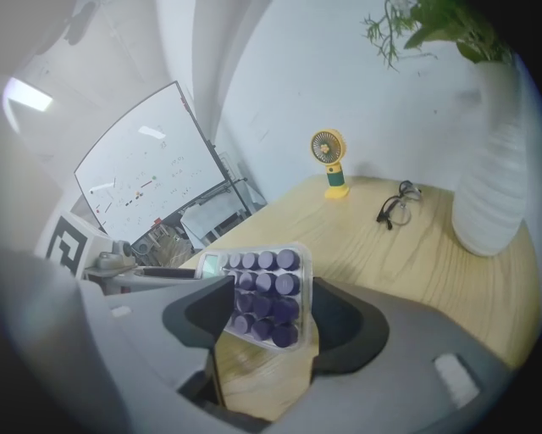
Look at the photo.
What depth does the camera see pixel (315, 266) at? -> 16.4 cm
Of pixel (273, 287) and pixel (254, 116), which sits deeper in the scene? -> pixel (254, 116)
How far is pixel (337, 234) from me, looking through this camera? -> 19.1 cm
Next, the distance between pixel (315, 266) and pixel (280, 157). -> 52.4 cm
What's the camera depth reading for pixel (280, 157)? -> 56.6 cm
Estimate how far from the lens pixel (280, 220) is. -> 29.6 cm
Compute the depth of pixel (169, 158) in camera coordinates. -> 68.4 cm
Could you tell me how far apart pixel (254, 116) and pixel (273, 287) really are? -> 68.8 cm
